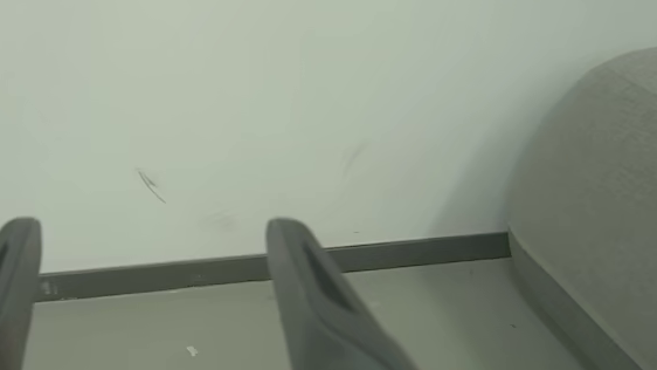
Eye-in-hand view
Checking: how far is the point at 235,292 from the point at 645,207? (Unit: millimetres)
Approximately 455mm
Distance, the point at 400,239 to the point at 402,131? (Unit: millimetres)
Approximately 174mm
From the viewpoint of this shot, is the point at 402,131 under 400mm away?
No
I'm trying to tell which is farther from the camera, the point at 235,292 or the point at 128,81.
The point at 235,292
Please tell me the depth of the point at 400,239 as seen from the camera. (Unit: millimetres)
Approximately 846mm
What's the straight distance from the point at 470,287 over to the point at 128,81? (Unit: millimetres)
Approximately 537mm
